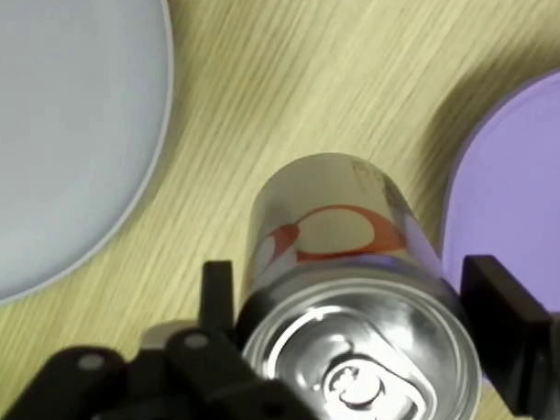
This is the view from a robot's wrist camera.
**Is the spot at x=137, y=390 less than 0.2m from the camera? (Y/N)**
Y.

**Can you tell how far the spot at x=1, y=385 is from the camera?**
0.372m.

